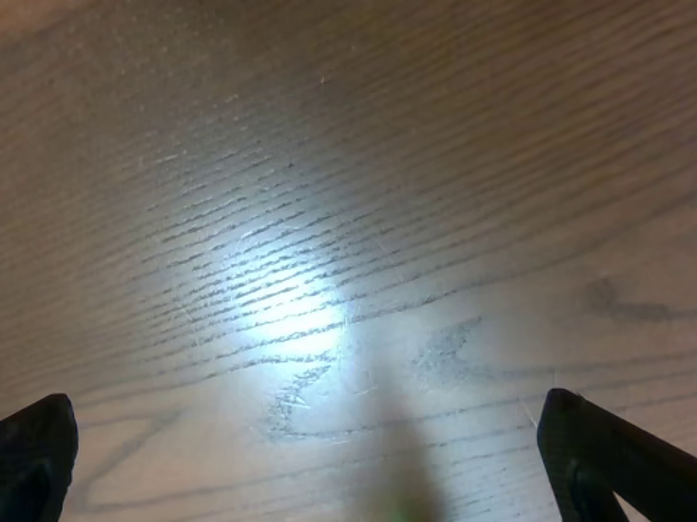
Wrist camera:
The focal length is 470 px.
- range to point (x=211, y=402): 23.9cm
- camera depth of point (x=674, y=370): 24.5cm
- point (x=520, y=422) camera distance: 25.5cm
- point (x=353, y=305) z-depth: 21.9cm
